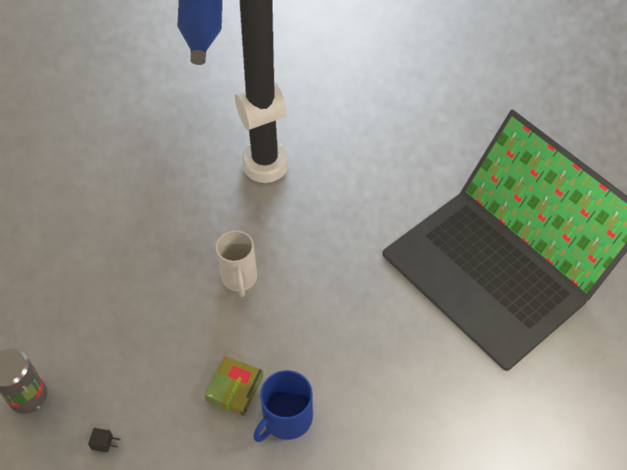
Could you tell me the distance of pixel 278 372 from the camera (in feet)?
4.456

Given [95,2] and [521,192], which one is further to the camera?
[95,2]

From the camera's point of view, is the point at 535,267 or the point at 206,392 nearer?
the point at 206,392

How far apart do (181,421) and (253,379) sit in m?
0.139

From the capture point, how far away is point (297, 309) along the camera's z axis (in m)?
1.527

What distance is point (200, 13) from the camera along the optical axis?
1625 millimetres

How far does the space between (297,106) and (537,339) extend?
2.335ft

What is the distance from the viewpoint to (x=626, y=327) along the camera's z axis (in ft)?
4.931

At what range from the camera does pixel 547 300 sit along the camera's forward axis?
152.1cm

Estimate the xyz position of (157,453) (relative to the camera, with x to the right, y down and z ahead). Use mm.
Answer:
(-256, 359, 1378)

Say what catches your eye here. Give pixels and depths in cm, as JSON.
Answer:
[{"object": "box", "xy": [233, 385], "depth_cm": 141.6}, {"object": "mug", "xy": [238, 270], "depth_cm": 147.0}, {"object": "laptop", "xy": [516, 243], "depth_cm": 159.1}, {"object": "plug", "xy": [101, 440], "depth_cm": 136.2}]

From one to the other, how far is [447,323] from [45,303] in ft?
2.404

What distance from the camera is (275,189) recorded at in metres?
1.681

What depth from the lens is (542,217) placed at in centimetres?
155.0

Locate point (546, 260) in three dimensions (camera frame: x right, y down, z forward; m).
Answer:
(0.434, 0.047, 1.560)

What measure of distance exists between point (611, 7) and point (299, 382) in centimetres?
122.2

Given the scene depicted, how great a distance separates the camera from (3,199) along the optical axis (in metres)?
1.671

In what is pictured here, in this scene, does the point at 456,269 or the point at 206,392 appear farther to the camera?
the point at 456,269
